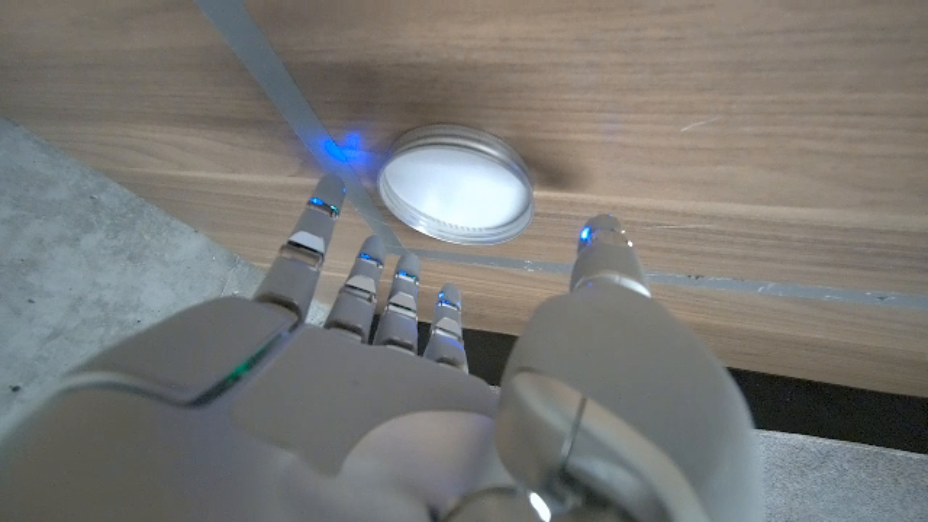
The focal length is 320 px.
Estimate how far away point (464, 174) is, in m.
0.16
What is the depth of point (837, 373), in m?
0.35
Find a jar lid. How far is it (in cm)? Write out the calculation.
Location: (453, 184)
Endpoints: (384, 166), (533, 204)
Span in pixels = √((533 - 384)² + (204 - 166)²) = 154 px
True span ≈ 7.9 cm
Distance from the camera = focal length × true span / span in pixels = 320 × 7.9 / 154 = 16.4 cm
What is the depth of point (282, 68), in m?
0.13
